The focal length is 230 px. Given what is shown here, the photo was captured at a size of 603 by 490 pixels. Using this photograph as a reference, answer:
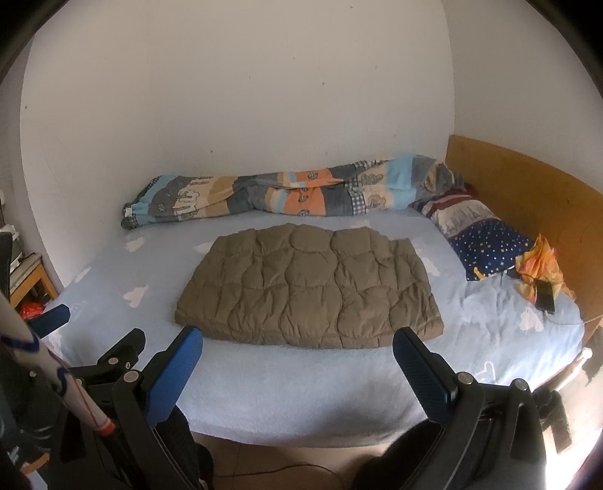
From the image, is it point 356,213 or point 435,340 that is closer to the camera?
point 435,340

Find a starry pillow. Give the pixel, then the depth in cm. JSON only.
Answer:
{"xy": [485, 245], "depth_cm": 59.9}

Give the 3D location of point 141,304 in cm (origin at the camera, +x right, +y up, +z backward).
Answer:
(-44.3, -12.9, -53.9)

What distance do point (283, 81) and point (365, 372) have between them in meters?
1.459

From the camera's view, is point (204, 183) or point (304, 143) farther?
point (304, 143)

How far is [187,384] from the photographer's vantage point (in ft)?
1.186

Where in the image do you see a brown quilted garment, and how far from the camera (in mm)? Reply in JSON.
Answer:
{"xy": [310, 287], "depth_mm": 431}

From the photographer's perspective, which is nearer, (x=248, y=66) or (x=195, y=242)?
(x=195, y=242)

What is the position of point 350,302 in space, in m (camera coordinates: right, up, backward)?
(0.097, -0.078, -0.410)

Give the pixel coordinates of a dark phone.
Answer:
[546,300]

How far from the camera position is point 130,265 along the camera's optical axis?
70.8 centimetres

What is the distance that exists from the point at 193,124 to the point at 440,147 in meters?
1.652

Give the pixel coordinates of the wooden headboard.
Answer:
(527, 196)

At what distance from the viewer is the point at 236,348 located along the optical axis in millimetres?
424

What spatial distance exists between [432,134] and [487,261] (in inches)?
41.79

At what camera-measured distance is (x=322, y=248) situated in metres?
0.514

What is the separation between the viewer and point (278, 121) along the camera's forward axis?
1223mm

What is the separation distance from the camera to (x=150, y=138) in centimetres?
112.4

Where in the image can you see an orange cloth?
(542, 268)

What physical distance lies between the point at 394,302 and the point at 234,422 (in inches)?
14.70

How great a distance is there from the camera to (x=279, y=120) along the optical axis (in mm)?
1221

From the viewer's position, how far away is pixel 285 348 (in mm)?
424
